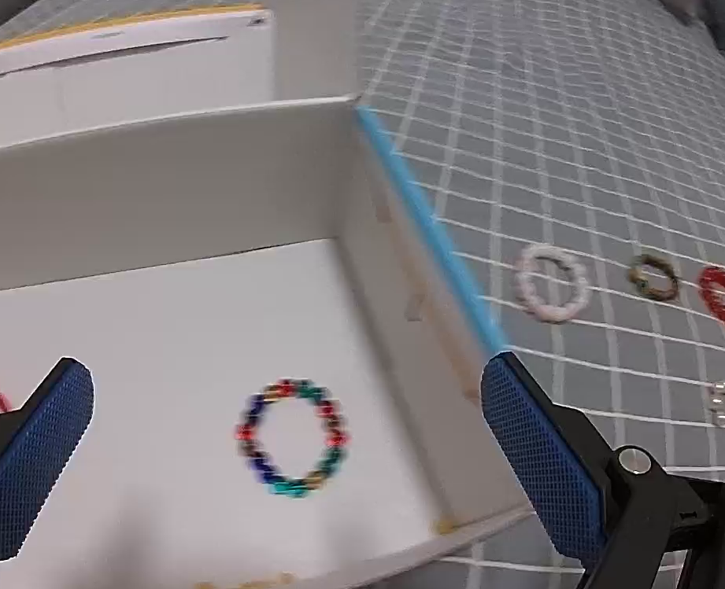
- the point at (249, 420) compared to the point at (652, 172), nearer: point at (249, 420)
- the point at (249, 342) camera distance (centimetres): 29.5
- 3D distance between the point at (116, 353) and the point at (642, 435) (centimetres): 35.6
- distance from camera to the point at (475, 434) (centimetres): 21.0
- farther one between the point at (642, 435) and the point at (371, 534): point at (642, 435)
